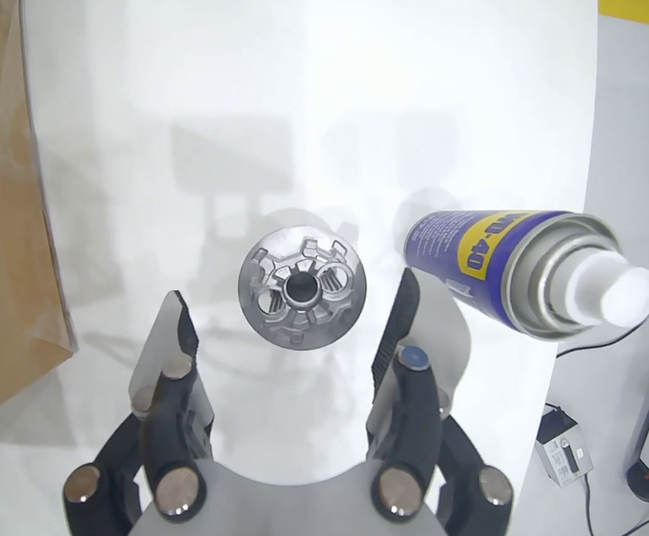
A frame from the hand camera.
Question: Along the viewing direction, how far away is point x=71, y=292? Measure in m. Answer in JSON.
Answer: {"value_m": 0.179}

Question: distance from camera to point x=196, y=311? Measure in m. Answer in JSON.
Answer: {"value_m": 0.189}

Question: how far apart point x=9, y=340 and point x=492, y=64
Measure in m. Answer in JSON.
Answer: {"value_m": 0.313}

